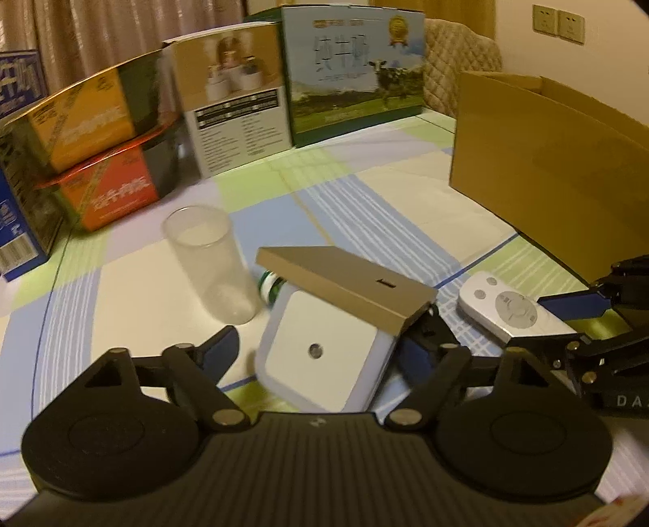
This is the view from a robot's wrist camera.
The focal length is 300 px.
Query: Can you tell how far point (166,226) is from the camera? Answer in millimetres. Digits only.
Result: 165
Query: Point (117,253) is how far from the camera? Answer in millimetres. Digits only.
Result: 263
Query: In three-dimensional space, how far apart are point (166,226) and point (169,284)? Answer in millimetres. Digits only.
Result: 82
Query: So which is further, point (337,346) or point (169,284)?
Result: point (169,284)
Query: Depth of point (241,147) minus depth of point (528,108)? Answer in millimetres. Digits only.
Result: 184
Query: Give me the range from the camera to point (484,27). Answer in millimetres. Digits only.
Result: 600
